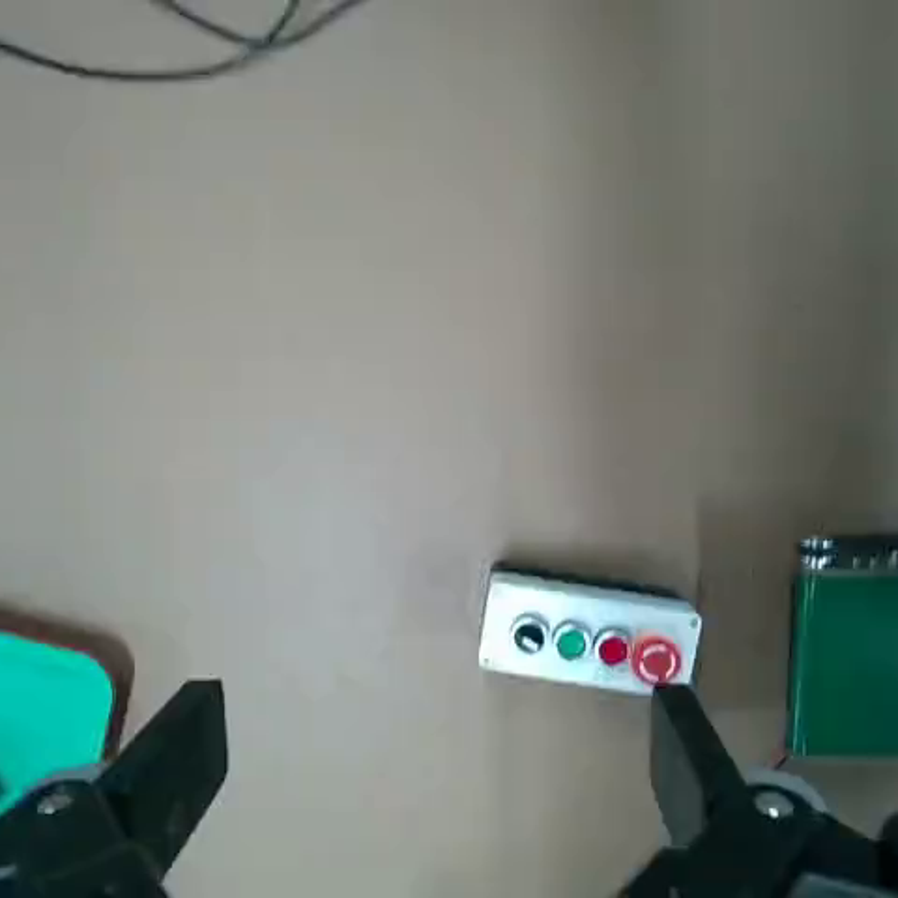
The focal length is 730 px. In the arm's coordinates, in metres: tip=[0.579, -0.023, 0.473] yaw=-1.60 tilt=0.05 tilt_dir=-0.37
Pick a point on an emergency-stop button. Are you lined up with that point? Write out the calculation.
Emergency-stop button: pixel (655, 655)
Where the gripper would land: (473, 473)
Error right in the picture ≈ 0.142 m
Error up in the picture ≈ -0.134 m
Picture right, in the arm's axes = (cos(yaw), sin(yaw)) = (cos(-1.60), sin(-1.60)) = (-0.029, -1.000)
Picture up, in the arm's axes = (-sin(yaw), cos(yaw)) = (1.000, -0.029)
Move = error right × picture right + error up × picture up = 0.142 × (-0.029, -1.000) + (-0.134) × (1.000, -0.029) = (-0.138, -0.138) m
Goal = tip + move = (0.579, -0.023) + (-0.138, -0.138) = (0.441, -0.161) m
Distance to move = √((-0.138)² + (-0.138)²) = 0.195 m
Lined up (within 0.02 m)? 0.195 ≥ 0.02, so no
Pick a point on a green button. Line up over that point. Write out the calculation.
Green button: pixel (573, 644)
Where the gripper would land: (473, 473)
Error right in the picture ≈ 0.079 m
Error up in the picture ≈ -0.128 m
Picture right, in the arm's axes = (cos(yaw), sin(yaw)) = (cos(-1.60), sin(-1.60)) = (-0.029, -1.000)
Picture up, in the arm's axes = (-sin(yaw), cos(yaw)) = (1.000, -0.029)
Move = error right × picture right + error up × picture up = 0.079 × (-0.029, -1.000) + (-0.128) × (1.000, -0.029) = (-0.130, -0.075) m
Goal = tip + move = (0.579, -0.023) + (-0.130, -0.075) = (0.449, -0.098) m
Distance to move = √((-0.130)² + (-0.075)²) = 0.150 m
Already lined up (within 0.02 m)? 0.150 ≥ 0.02, so no
